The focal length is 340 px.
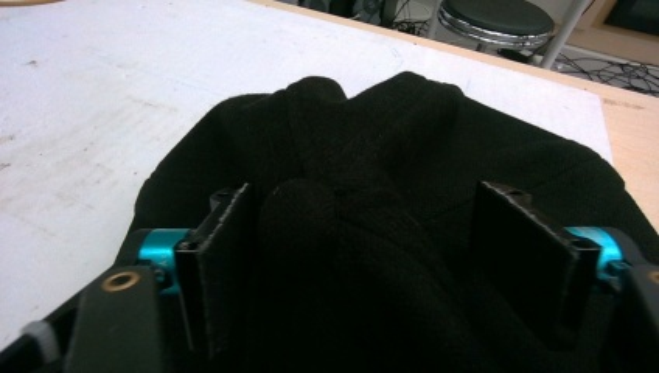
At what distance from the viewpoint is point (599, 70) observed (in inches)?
71.72

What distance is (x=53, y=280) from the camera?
16.6 cm

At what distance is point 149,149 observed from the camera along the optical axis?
0.236m

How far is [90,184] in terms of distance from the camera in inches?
8.29

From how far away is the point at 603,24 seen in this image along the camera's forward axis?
188.2 cm

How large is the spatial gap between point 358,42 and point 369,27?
0.095m

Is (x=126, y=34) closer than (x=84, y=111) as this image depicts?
No

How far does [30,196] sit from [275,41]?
26.6 cm

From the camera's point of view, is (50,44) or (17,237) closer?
(17,237)

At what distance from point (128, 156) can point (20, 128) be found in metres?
0.088

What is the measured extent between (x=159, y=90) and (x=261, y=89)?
8.7cm

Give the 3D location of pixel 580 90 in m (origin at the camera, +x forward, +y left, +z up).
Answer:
(0.343, -0.257, 0.098)

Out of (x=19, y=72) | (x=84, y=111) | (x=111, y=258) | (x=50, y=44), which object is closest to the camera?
(x=111, y=258)

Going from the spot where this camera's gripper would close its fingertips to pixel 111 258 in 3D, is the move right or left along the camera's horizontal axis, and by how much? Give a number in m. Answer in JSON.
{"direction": "left", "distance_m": 0.123}

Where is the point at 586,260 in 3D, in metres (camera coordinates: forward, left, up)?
(0.065, -0.050, -0.014)

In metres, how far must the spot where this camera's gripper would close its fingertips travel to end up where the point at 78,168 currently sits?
0.203

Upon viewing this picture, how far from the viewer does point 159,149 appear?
23.6 centimetres

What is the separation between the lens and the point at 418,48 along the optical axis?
15.04 inches

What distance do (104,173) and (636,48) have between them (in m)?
2.624

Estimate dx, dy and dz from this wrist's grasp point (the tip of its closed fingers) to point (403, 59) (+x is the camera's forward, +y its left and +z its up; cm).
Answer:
(24.8, -7.0, 14.2)

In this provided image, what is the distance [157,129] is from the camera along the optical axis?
25.2cm

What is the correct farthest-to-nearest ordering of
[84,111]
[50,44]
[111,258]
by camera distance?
[50,44] → [84,111] → [111,258]

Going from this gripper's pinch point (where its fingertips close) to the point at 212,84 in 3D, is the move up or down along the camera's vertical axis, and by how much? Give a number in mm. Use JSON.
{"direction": "up", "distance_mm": 97}

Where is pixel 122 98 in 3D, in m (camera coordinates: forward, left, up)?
(0.276, 0.170, 0.072)

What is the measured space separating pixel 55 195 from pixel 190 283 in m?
0.197

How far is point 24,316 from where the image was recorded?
153mm
